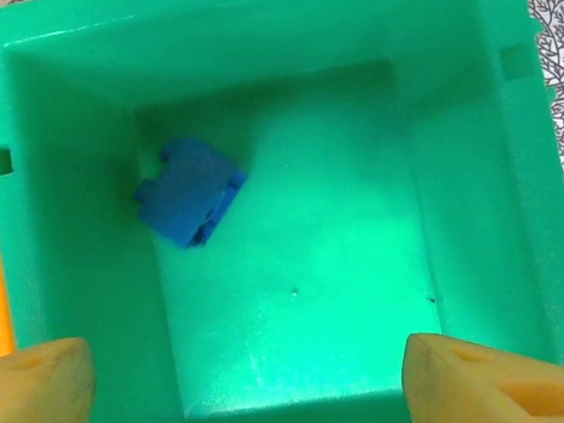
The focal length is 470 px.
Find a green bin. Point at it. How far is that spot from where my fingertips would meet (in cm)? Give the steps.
Where the fingertips would meet: pixel (248, 357), depth ≈ 9.3 cm
Green bin: pixel (360, 61), depth ≈ 16.2 cm
Forward = object depth - fingertip depth = 16.2 - 9.3 = 6.9 cm
Right of the fingertips ≈ 4.0 cm
Down from the fingertips ≈ -7.7 cm
Distance = sqrt(forward^2 + right^2 + down^2) = sqrt(6.9^2 + 4.0^2 + (-7.7)^2) = 11.1 cm
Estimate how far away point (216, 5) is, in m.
0.10
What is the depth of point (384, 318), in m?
0.17
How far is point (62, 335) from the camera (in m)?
0.10
